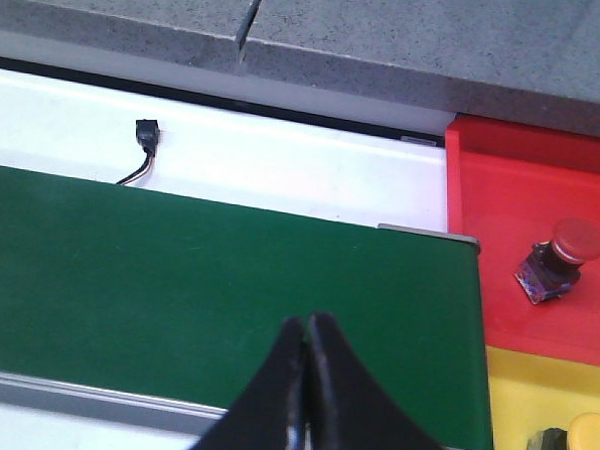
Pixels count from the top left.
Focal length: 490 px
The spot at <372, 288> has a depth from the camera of 14 inches.
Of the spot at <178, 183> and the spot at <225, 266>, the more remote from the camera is the spot at <178, 183>.
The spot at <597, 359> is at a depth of 14 inches.
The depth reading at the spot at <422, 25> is 19 inches.
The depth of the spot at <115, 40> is 19 inches.
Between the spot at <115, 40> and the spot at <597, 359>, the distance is 20 inches.
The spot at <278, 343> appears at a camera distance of 4 inches.
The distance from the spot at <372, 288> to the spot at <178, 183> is 9 inches.
